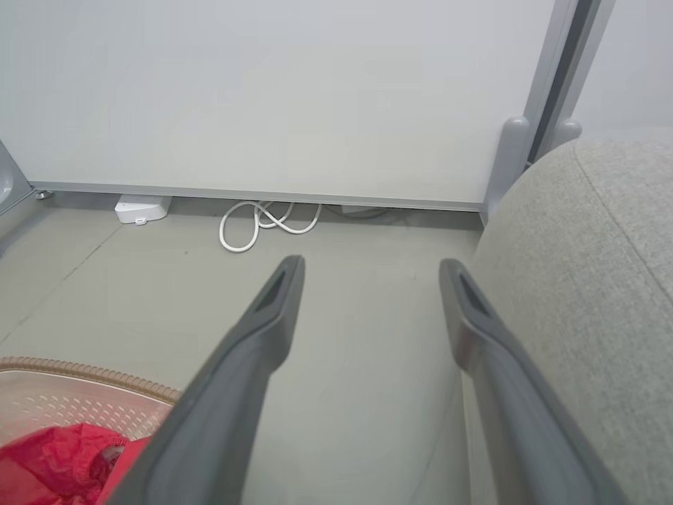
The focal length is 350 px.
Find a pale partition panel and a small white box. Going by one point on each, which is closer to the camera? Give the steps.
Pale partition panel: at (245, 91), depth ≈ 53.6 cm
Small white box: at (139, 208), depth ≈ 70.6 cm
Comparison: 53.6 < 70.6
Closer: pale partition panel
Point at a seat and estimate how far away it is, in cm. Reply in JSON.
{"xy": [664, 280], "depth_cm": 14.5}
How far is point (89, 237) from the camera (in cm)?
67.9
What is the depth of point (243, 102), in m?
0.547
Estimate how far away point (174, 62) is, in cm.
51.3
